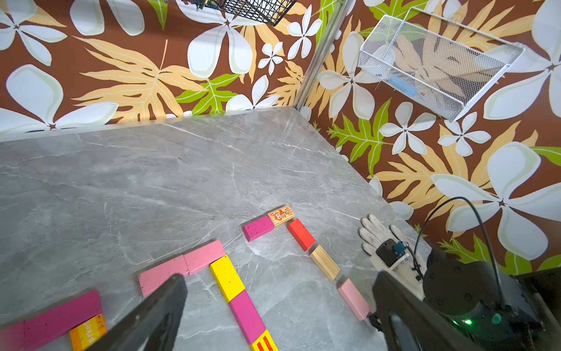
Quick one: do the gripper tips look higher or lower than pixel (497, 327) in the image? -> Higher.
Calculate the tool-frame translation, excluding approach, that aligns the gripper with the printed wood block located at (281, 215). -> Right: 0.6 centimeters, down: 18.2 centimeters.
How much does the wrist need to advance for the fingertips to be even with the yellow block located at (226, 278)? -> ~14.8 centimeters.
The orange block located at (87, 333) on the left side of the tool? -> Yep.
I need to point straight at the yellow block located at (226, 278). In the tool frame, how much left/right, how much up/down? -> Left: 8.4 centimeters, down: 19.4 centimeters.
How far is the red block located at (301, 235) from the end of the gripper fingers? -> ~33.4 centimeters.
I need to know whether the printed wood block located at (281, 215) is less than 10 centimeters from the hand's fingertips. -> Nope.
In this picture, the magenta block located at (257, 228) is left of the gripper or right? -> Left.
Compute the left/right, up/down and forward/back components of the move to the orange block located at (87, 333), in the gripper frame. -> Left: 22.1 centimeters, down: 16.8 centimeters, forward: 6.2 centimeters.
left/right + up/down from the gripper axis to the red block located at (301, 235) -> Right: 4.9 centimeters, down: 21.0 centimeters.
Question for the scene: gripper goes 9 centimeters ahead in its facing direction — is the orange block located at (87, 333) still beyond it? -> Nope.
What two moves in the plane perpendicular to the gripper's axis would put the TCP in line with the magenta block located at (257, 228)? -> Left: 4.2 centimeters, down: 17.8 centimeters.
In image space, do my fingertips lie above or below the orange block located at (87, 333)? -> Above.
